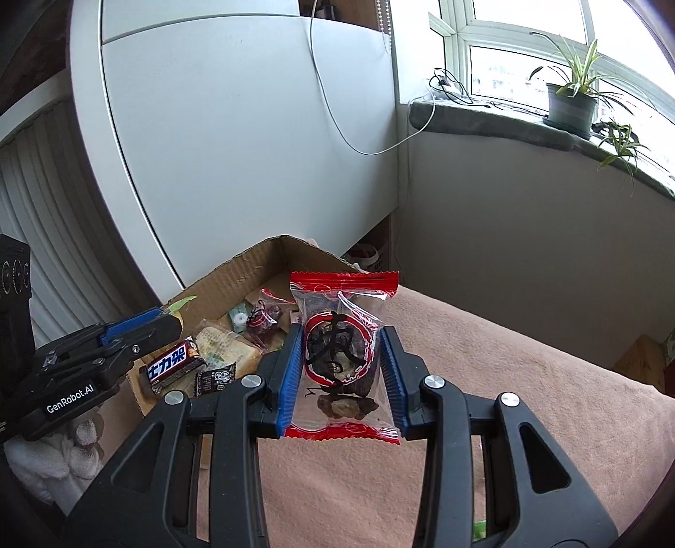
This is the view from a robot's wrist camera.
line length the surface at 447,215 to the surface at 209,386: 688 millimetres
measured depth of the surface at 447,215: 677 millimetres
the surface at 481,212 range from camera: 598 millimetres
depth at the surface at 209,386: 191 millimetres
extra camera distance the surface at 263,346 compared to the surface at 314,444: 74 millimetres
